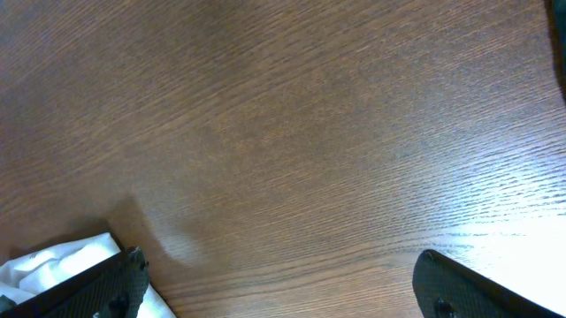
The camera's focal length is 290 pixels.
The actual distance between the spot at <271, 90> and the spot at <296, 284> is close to 176 mm.
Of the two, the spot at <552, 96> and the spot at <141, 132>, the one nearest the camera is the spot at <552, 96>.
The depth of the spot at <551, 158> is 192 mm.
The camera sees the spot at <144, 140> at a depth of 254 mm.
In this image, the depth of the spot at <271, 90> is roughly 218 mm.
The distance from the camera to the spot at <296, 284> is 265 mm.
